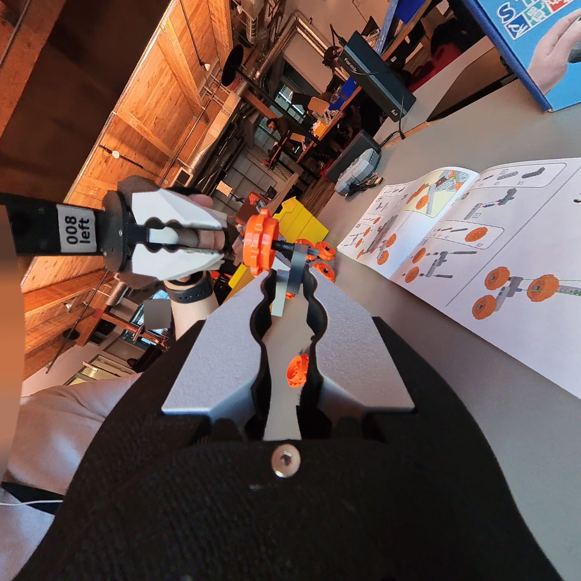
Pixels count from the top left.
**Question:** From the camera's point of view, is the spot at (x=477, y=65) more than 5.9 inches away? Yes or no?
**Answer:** yes

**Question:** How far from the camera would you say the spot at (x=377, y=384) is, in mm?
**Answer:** 70 millimetres

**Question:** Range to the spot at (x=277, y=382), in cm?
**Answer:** 33.5 centimetres

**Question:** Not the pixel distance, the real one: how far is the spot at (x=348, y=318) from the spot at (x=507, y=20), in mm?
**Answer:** 235 millimetres

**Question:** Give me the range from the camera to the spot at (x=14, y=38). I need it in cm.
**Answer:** 195.6 centimetres

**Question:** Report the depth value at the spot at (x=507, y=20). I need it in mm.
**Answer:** 162 millimetres

